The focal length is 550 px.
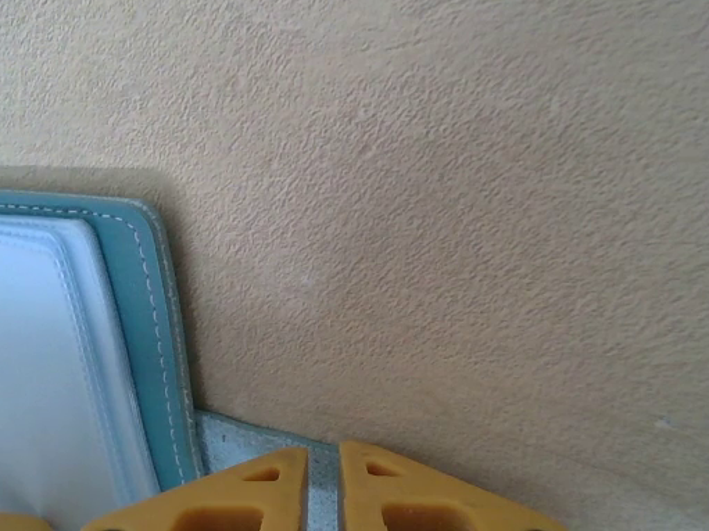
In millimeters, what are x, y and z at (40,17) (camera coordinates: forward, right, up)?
(83, -49, 39)

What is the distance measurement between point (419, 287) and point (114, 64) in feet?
0.187

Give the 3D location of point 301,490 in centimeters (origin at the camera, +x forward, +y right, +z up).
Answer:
(7.6, -0.7, -3.2)

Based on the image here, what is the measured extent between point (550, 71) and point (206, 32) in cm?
4.5

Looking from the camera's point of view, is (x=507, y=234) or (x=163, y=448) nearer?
(x=507, y=234)

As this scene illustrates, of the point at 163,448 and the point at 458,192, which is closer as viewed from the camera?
the point at 458,192

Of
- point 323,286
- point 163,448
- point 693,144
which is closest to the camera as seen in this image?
point 693,144

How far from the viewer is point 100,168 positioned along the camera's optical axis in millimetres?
90

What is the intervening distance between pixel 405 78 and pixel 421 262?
0.024m

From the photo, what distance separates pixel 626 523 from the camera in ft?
0.261

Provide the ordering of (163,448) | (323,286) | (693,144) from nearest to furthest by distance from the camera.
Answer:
(693,144) < (323,286) < (163,448)

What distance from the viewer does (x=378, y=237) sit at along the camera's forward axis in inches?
3.01

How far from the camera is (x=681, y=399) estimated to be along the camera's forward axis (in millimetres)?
70

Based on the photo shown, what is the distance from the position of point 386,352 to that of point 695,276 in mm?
41

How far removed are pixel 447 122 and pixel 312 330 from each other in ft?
0.125

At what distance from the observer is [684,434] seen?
0.236 feet

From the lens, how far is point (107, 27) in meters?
0.079

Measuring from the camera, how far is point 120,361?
9.6cm

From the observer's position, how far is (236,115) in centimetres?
7.7

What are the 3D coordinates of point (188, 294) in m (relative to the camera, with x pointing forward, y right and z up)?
(0.093, -0.029, -0.005)

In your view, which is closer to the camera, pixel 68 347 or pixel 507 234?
pixel 507 234

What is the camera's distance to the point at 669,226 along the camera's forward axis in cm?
6.3

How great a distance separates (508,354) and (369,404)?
0.024m
